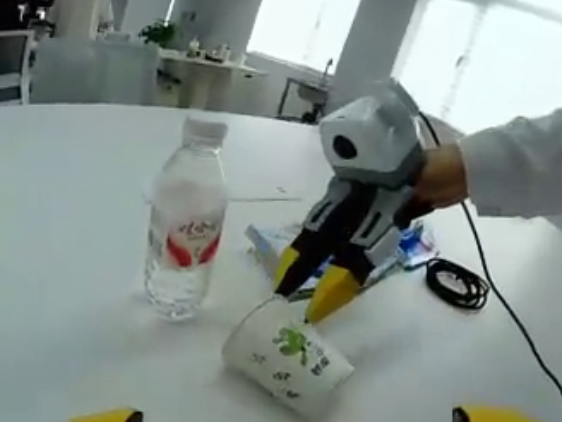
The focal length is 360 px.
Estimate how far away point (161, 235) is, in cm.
26.1
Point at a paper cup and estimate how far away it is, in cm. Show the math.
Pixel: (275, 349)
Edges: (240, 322), (335, 387)
Apparent span = √((335 - 240)² + (387 - 322)²) = 115 px
True span ≈ 8.5 cm
Depth = focal length × true span / apparent span = 360 × 8.5 / 115 = 26.6 cm
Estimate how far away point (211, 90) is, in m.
3.38
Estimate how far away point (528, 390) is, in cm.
36.6
